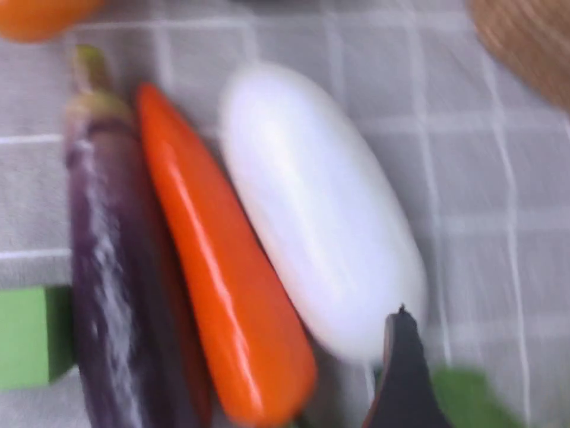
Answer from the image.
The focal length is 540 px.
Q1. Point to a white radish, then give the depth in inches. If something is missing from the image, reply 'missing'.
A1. (317, 208), 8.9 in

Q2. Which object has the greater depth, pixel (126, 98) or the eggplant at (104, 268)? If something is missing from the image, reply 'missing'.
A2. pixel (126, 98)

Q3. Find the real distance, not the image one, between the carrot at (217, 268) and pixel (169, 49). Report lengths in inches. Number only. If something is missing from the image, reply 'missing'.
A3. 4.9

